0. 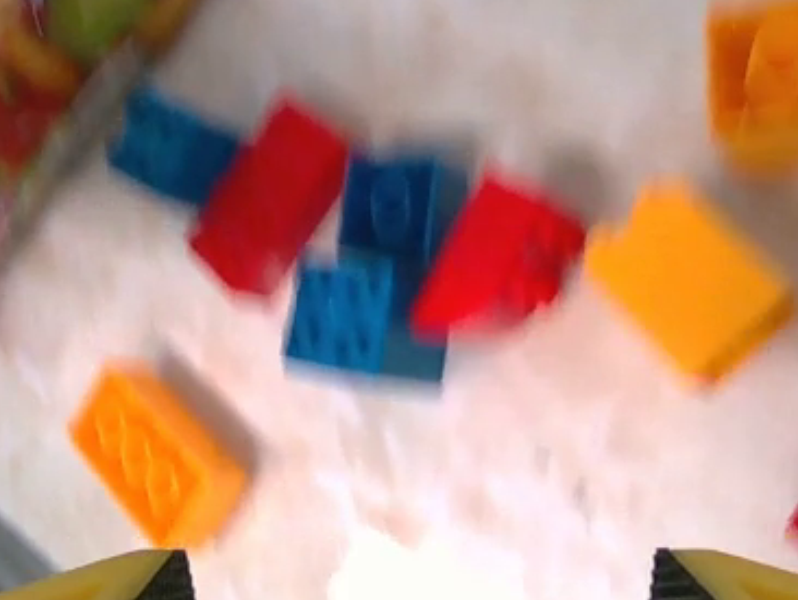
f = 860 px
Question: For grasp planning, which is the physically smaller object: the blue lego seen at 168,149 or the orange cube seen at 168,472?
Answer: the blue lego

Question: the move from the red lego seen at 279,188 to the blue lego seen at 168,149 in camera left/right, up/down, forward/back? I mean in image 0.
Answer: 0.037 meters to the left, 0.013 meters up, 0.003 meters forward

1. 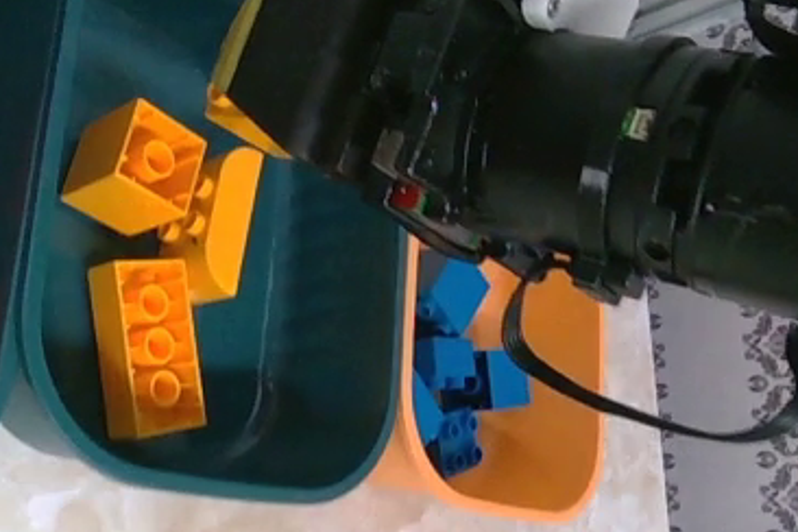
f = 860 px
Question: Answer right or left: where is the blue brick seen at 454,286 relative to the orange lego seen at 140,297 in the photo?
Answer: right

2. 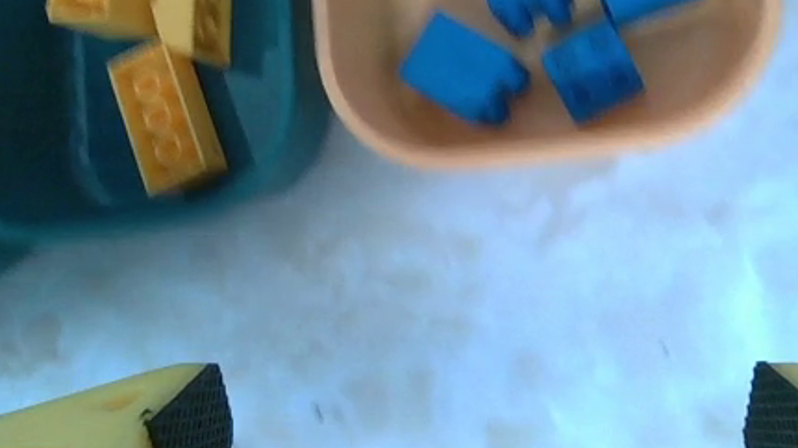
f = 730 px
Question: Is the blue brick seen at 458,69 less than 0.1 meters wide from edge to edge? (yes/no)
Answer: yes

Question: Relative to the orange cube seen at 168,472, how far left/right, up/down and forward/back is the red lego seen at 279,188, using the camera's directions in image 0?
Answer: 0.035 meters to the right, 0.091 meters up, 0.002 meters forward

